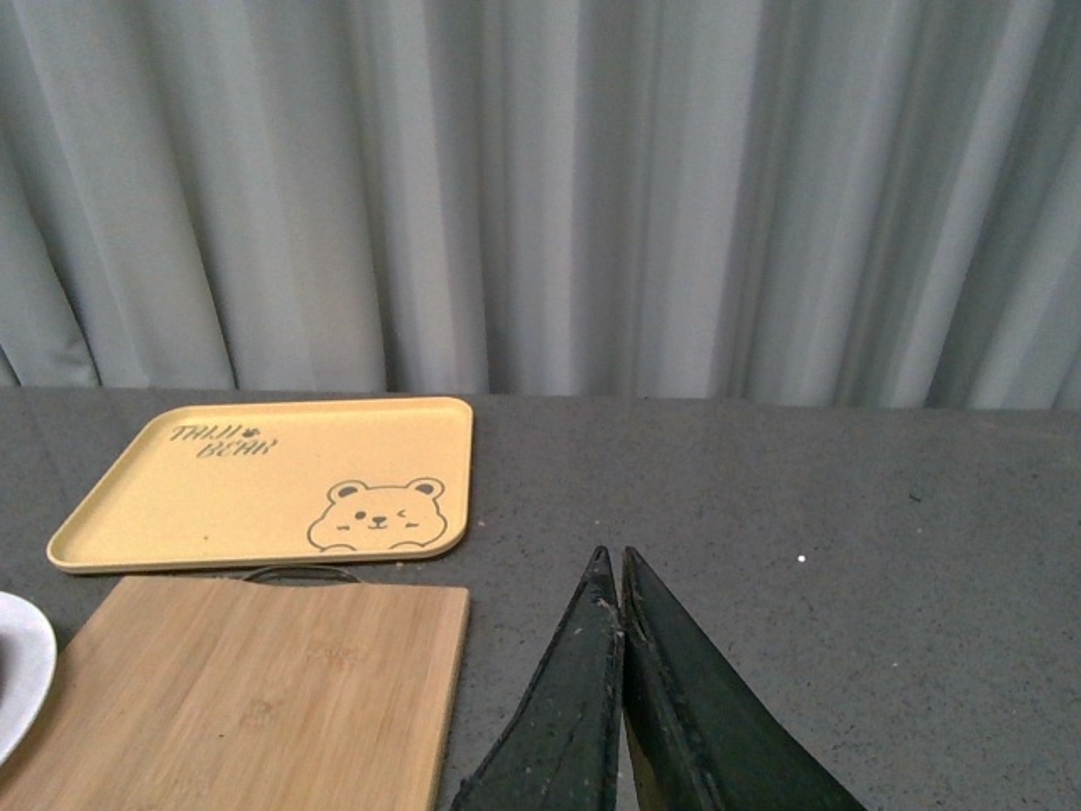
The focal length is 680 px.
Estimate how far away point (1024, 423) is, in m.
0.657
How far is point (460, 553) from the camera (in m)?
0.491
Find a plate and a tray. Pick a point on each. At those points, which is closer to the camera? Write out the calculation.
Plate: at (27, 642), depth ≈ 39.3 cm
Tray: at (343, 480), depth ≈ 57.0 cm
Depths: 39.3 < 57.0
Closer to the camera: plate
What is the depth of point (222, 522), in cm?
52.4
